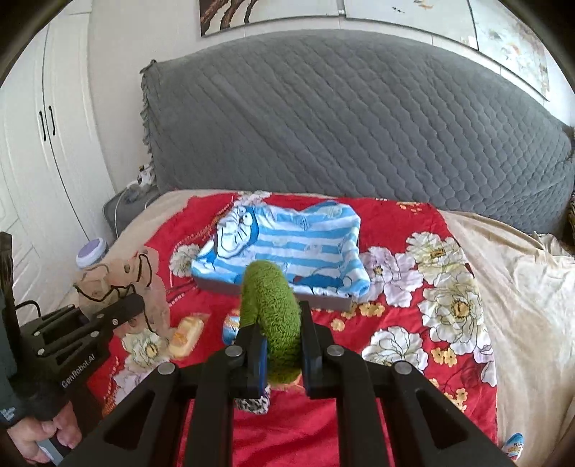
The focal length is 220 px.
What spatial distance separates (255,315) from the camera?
9.7cm

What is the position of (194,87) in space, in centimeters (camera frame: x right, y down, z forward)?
(-32.7, -59.2, 58.3)

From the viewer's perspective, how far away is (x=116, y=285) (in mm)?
148

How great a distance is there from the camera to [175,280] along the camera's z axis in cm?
43.4

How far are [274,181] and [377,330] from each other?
1.932 ft

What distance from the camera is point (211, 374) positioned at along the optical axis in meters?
0.06

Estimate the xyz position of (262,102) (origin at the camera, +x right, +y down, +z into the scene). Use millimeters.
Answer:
(-73, -475, 590)

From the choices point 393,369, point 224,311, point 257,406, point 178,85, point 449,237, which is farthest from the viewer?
point 178,85

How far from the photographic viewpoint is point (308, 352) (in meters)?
0.07

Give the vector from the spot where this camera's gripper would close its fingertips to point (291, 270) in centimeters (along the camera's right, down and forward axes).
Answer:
(1.0, 0.2, 30.0)

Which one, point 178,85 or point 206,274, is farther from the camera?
point 178,85

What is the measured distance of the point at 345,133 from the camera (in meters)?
0.59

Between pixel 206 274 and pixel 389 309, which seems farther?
pixel 206 274

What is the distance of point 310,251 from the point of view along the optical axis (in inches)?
18.31

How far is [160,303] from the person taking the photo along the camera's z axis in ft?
0.60

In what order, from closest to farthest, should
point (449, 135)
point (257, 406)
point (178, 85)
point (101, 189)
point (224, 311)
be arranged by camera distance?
point (257, 406) → point (224, 311) → point (449, 135) → point (178, 85) → point (101, 189)

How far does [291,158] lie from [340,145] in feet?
0.54

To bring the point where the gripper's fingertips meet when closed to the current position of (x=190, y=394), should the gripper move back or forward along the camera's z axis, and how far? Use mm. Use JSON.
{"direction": "back", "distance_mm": 70}

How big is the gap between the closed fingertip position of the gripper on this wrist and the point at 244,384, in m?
0.07

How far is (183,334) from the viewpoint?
0.31 m

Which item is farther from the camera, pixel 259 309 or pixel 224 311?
pixel 224 311

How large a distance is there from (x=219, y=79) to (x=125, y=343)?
807 mm

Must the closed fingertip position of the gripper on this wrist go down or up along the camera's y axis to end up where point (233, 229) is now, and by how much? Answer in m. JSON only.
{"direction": "up", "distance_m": 0.087}

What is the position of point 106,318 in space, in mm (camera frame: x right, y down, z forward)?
(-134, 51, 119)

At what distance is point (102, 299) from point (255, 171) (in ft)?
2.20

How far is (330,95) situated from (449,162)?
1.442 feet

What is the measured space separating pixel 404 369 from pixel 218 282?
368 mm
